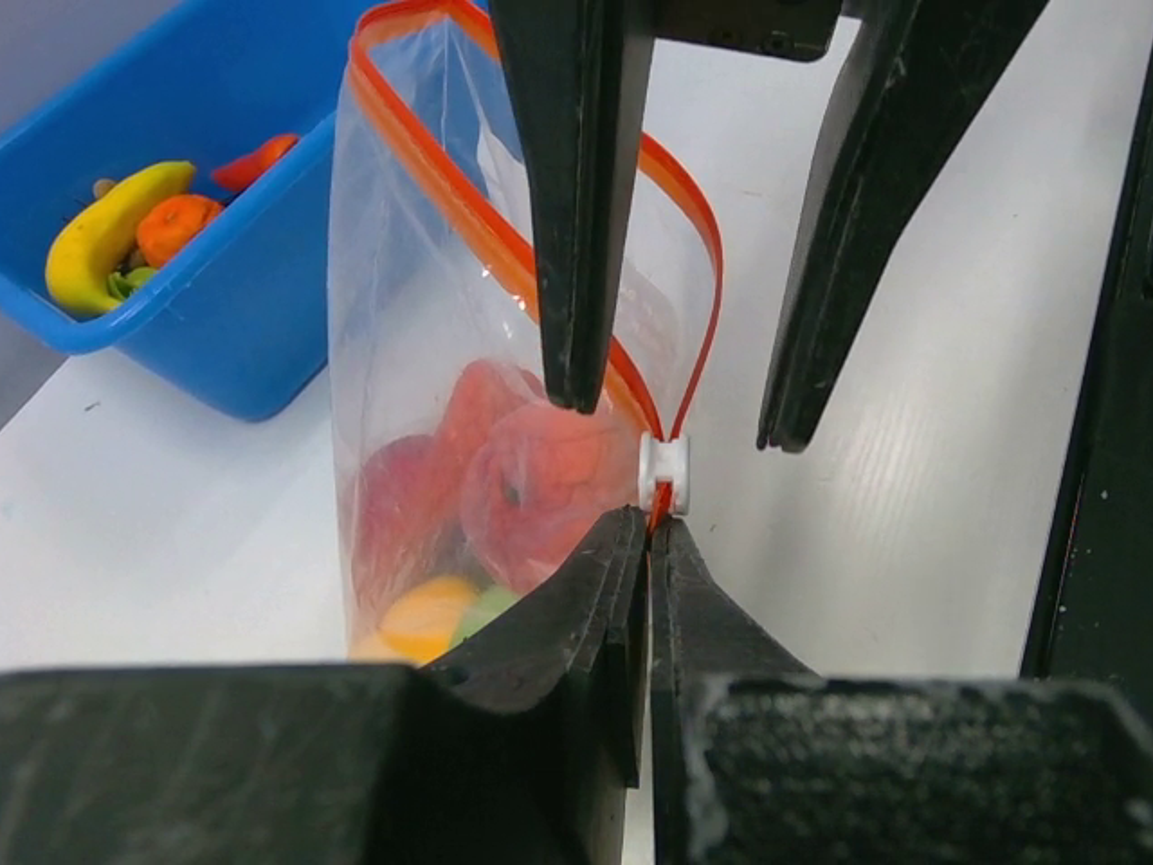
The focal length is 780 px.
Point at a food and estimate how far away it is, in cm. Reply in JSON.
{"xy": [179, 217], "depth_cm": 56.5}
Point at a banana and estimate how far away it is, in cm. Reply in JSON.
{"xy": [94, 242], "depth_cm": 55.1}
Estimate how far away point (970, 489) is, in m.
0.355
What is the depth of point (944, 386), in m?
0.387
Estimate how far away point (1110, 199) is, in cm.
42.4
